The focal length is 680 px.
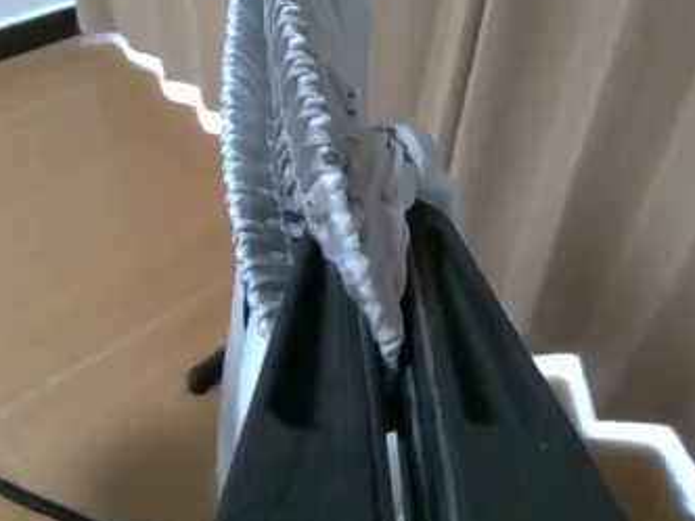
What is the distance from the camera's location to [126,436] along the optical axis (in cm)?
104.4

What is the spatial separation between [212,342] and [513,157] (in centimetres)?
57.9

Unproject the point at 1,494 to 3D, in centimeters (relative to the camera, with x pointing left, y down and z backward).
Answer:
(49.8, 33.7, -96.8)

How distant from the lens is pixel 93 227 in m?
1.340

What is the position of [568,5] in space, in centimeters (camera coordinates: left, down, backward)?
(-26.8, -31.1, -82.6)

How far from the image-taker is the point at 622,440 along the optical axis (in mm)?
1066

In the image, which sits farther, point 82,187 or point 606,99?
point 82,187

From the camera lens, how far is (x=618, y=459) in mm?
1052

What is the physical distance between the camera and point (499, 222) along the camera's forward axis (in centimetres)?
109.9

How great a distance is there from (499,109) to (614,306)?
14.24 inches

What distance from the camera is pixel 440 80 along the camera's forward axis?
3.295ft

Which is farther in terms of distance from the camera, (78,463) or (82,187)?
(82,187)

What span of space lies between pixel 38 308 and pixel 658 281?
1.009 m

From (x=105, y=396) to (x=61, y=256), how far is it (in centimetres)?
33.5

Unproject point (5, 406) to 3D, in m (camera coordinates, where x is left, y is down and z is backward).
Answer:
(0.540, 0.231, -1.061)

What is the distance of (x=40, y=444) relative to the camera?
3.354ft

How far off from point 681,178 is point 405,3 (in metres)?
0.433

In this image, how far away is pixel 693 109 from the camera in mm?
803

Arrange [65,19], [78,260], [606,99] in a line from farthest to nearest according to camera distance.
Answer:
1. [65,19]
2. [78,260]
3. [606,99]

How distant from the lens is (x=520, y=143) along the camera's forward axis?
0.983m

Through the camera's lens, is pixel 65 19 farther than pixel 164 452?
Yes

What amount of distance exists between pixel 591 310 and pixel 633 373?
11.9cm

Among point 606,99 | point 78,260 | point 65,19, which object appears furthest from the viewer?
point 65,19
